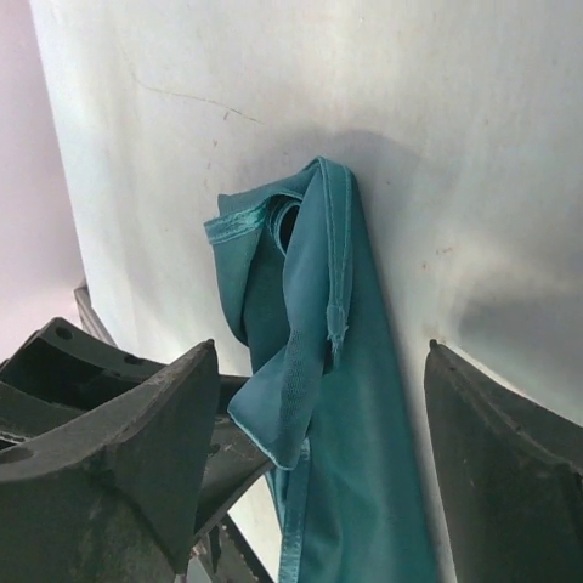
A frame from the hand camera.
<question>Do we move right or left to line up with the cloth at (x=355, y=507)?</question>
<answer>right</answer>
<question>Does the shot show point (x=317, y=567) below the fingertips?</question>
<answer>yes</answer>
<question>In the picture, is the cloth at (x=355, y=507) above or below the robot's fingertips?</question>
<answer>below</answer>
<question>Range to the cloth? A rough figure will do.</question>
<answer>20 cm</answer>
